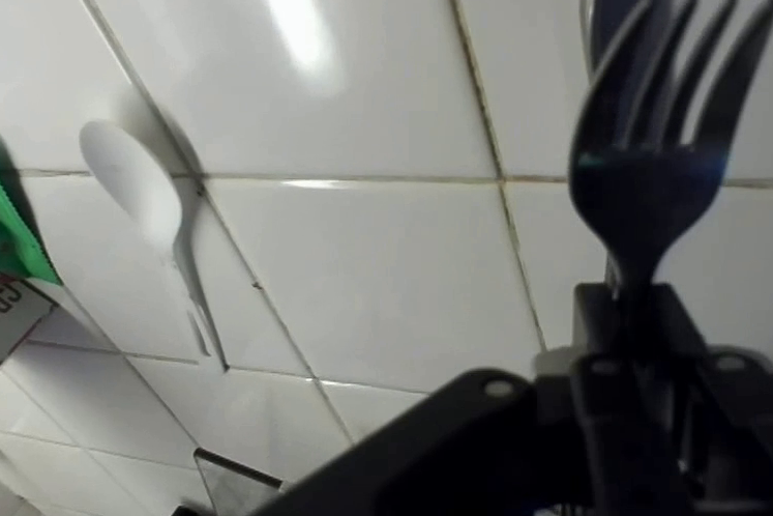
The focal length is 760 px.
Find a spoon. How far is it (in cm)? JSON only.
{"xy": [126, 169], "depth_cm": 25.1}
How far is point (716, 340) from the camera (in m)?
0.23
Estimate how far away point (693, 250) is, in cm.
20.9
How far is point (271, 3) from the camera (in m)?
0.20
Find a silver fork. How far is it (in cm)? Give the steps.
Location: (646, 176)
Edges: (580, 116), (725, 164)
Size in pixels = sqrt((725 - 580)^2 + (164 - 116)^2) = 153 px
Physical size: about 2.9 cm
Distance from the camera = focal length * physical size / size in pixels = 760 * 2.9 / 153 = 14.4 cm
